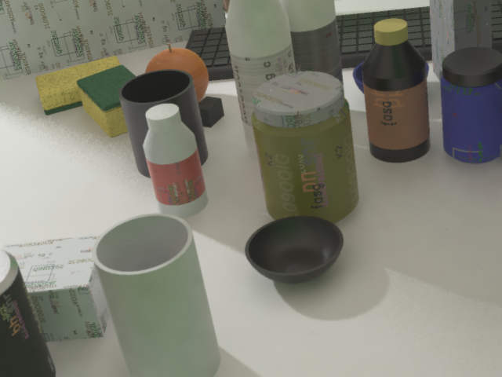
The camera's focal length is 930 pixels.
From the camera, how far is the bowl at [294, 248]?
78.8 cm
Need depth of the surface at [12, 258] from the camera.
65.4 cm
Does the surface at [196, 335] appear closer to the camera than the surface at [445, 31] in this picture?
yes
